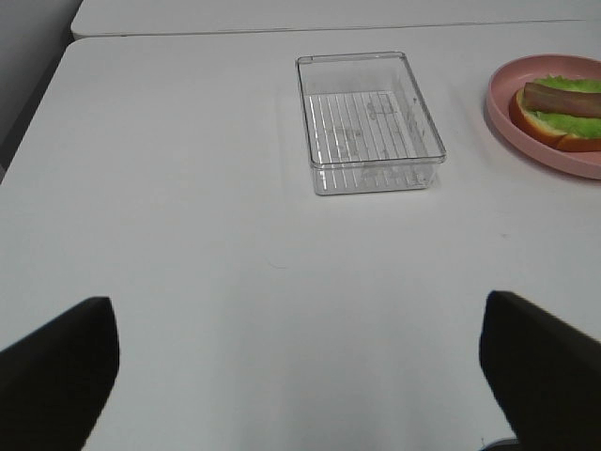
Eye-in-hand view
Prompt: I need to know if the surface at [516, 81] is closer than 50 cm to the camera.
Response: nope

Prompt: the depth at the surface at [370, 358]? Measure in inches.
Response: Depth: 14.3 in.

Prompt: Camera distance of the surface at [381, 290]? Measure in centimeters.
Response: The depth is 40.4 cm.

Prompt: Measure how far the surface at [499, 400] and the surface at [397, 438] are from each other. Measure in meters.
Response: Roughly 0.242 m.

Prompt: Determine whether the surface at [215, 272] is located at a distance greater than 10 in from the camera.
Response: yep

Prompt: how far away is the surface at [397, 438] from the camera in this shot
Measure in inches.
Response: I'd estimate 12.8 in.

